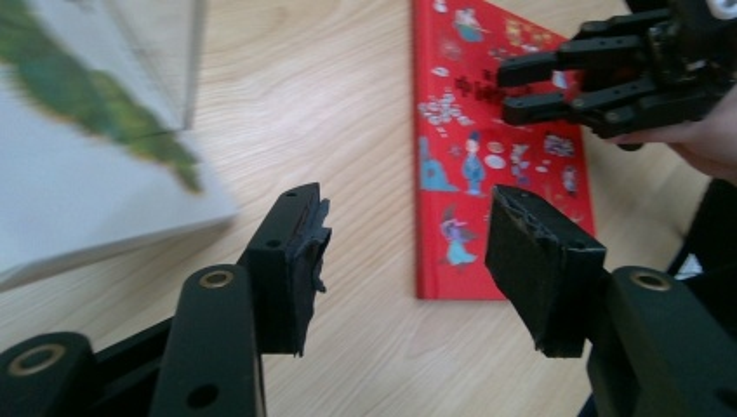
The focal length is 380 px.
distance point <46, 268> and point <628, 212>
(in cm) 42.6
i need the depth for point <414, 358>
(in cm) 22.9
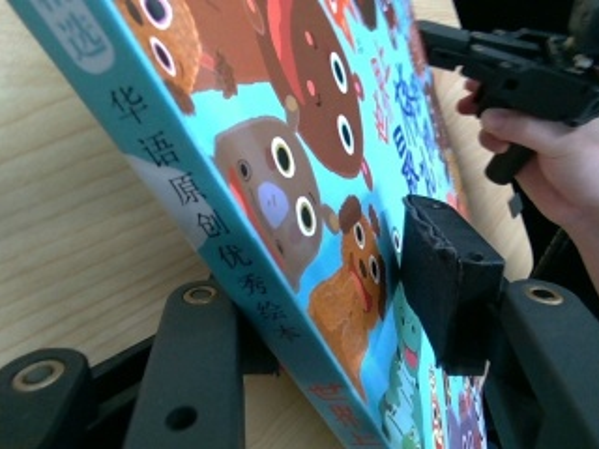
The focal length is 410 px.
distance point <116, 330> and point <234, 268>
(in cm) 7.9
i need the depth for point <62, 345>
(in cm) 11.6
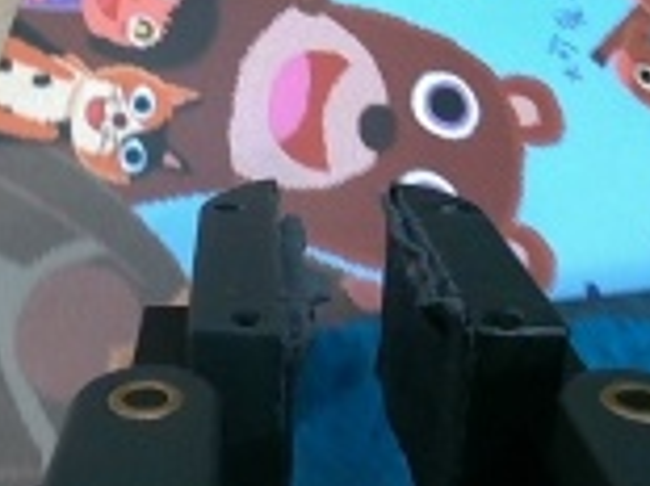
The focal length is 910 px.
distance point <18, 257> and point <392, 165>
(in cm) 5.6
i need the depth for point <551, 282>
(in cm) 13.8
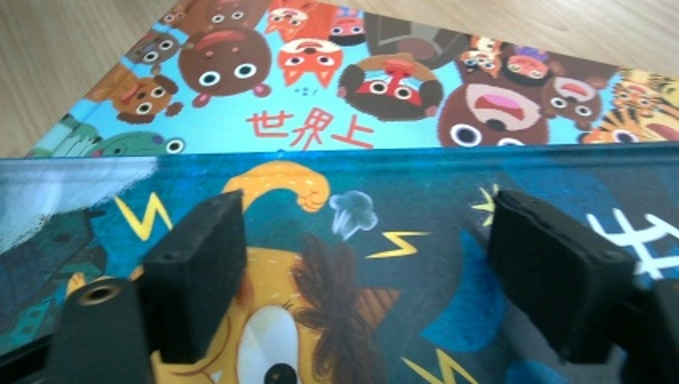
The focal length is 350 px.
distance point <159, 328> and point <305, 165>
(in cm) 7.1
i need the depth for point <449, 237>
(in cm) 10.7
